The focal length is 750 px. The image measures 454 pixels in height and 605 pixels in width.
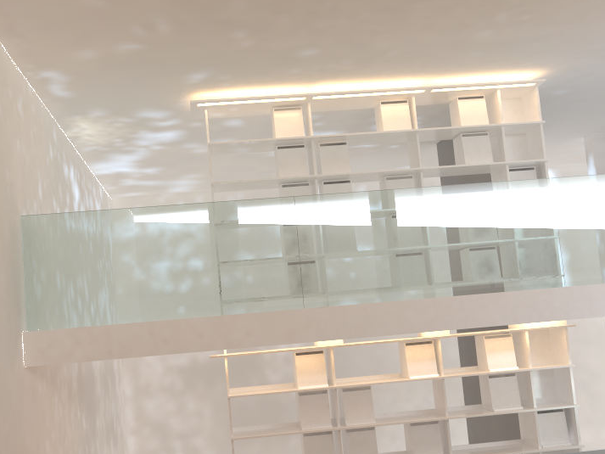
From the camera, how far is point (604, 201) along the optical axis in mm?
5398

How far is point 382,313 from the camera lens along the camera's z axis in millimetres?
4975

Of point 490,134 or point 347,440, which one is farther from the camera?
point 490,134

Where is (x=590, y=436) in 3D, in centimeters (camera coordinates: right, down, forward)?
(399, 291, 1053)

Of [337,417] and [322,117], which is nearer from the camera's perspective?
[337,417]

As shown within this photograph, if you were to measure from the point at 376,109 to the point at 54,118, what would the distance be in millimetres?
2788

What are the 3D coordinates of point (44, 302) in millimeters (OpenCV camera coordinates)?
(-1684, 492, 4815)

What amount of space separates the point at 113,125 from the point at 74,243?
7.12 feet

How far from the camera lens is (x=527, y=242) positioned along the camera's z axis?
529 cm

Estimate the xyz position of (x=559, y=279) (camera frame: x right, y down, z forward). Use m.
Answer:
(1.77, 0.37, 5.28)

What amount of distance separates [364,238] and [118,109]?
2.55 metres

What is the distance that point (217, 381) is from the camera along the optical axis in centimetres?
1000

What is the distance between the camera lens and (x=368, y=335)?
4.95 metres

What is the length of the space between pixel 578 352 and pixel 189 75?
24.4 ft

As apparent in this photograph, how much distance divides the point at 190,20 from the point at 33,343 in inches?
89.5

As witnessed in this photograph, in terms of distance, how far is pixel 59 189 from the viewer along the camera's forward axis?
6.42m

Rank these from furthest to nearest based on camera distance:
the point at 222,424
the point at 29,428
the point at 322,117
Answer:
the point at 222,424, the point at 322,117, the point at 29,428

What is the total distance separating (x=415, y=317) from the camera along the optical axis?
4999 mm

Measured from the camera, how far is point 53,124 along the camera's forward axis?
20.9 feet

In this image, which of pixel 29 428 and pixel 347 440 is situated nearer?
pixel 29 428

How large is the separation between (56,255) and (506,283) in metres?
3.04

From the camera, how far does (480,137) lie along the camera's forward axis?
661 centimetres

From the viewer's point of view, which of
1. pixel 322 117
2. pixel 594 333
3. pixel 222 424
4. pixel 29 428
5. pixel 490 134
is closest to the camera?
pixel 29 428
